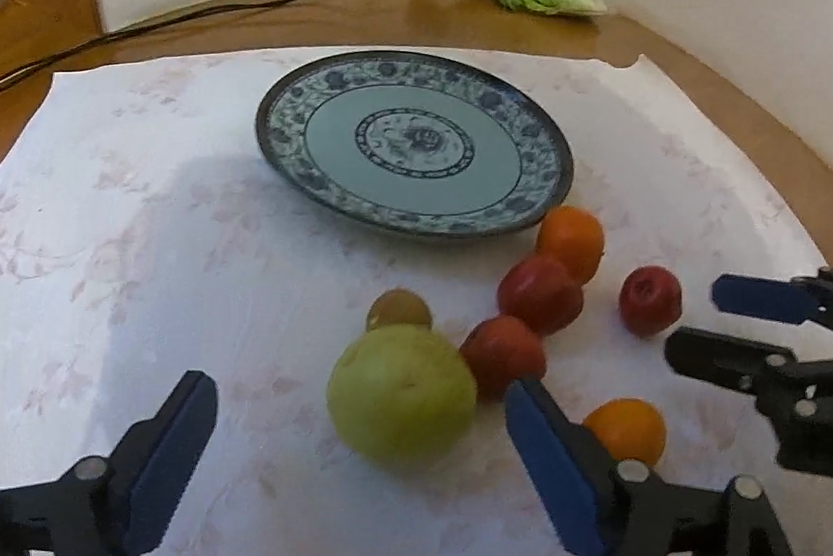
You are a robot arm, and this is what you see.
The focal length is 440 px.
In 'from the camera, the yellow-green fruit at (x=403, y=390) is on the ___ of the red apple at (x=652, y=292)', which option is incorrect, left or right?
Right
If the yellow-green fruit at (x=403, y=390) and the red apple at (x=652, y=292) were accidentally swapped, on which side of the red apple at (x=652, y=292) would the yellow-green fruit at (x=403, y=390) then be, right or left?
Right
